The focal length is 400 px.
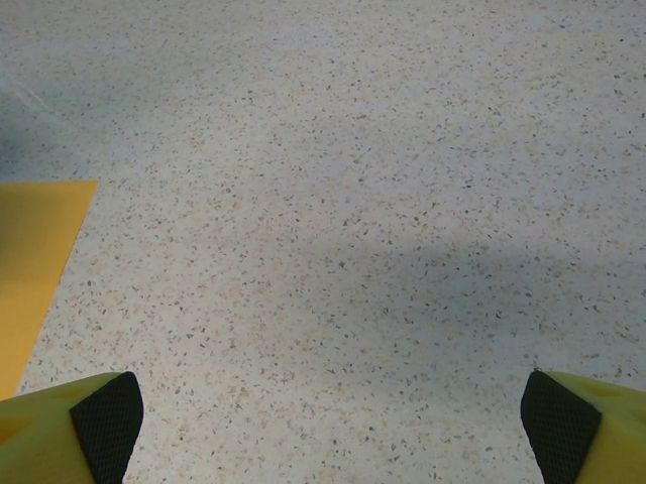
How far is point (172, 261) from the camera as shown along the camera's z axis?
287mm

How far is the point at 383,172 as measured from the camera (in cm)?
28.8

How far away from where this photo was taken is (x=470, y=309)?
23.4 cm

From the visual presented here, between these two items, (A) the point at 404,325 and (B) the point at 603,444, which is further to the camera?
(A) the point at 404,325

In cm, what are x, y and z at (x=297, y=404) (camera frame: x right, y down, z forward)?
(-1.6, 9.2, 22.8)

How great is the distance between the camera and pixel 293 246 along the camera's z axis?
0.274 metres

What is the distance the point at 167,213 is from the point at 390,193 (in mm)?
172

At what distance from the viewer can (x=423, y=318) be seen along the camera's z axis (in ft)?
0.777

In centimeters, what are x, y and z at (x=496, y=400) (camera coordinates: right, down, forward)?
(9.2, 8.3, 21.0)

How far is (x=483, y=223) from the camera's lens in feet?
0.842

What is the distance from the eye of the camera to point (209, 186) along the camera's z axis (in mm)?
312

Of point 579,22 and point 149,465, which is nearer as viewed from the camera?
point 149,465

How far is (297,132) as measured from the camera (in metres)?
0.321

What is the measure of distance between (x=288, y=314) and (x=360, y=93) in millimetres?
194

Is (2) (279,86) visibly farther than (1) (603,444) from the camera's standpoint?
Yes

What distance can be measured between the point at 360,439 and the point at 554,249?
0.530ft

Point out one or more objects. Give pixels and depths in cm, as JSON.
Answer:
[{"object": "paper", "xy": [30, 262], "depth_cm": 31.1}]

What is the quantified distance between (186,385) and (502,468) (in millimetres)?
183
